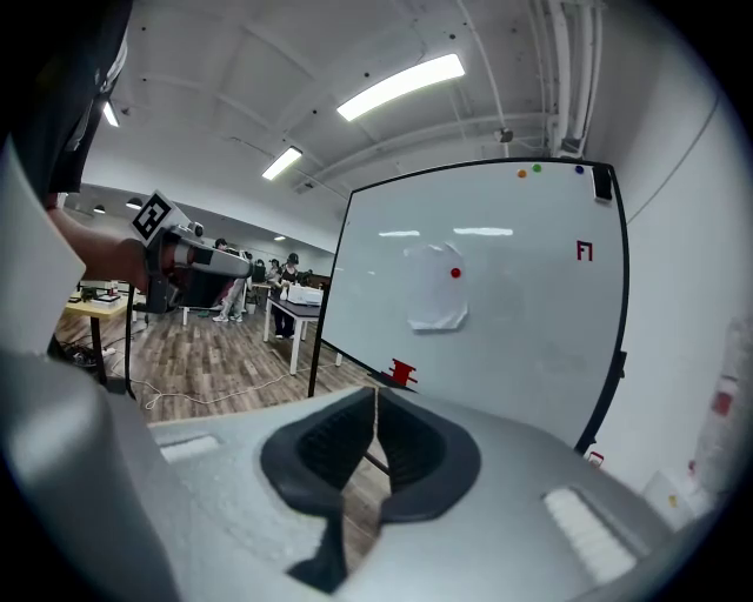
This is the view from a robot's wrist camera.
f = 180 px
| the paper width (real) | 0.21 m |
